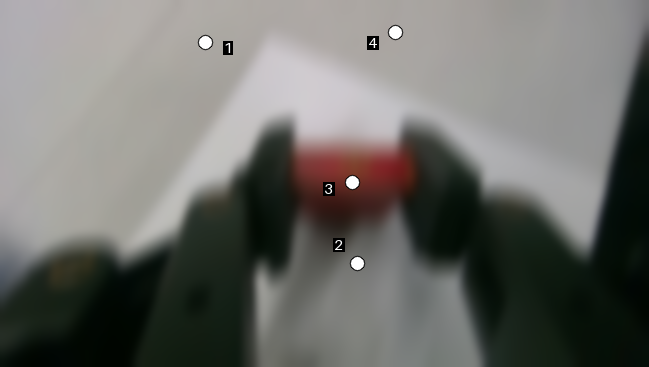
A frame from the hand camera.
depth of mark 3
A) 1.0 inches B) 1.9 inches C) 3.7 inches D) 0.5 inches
C
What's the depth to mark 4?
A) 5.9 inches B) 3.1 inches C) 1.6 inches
A
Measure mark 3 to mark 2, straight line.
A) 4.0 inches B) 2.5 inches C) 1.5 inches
C
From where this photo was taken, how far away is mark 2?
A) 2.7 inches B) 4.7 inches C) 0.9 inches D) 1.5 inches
B
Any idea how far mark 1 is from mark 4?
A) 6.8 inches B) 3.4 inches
B
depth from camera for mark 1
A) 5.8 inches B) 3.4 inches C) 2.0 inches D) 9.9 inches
A
